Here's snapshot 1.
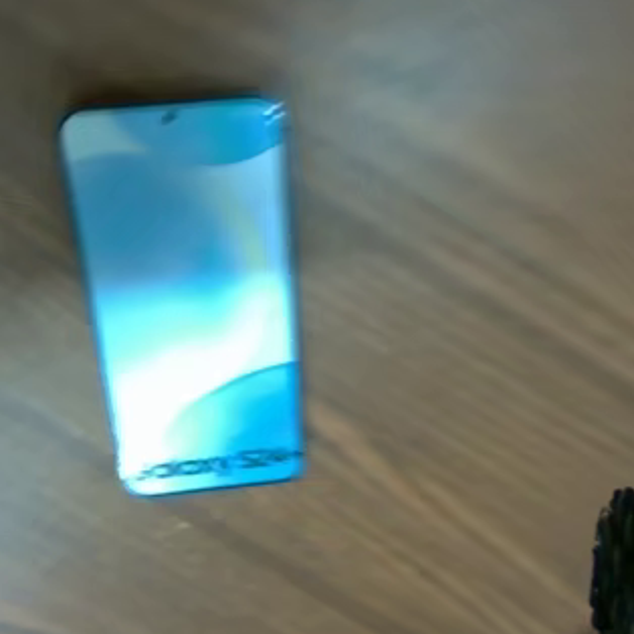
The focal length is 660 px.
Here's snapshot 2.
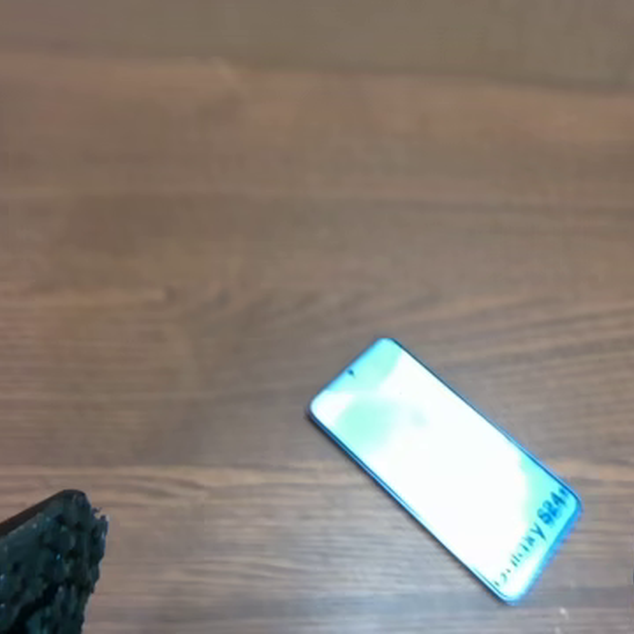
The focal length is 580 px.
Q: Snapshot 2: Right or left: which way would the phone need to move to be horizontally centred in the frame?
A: left
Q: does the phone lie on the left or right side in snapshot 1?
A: left
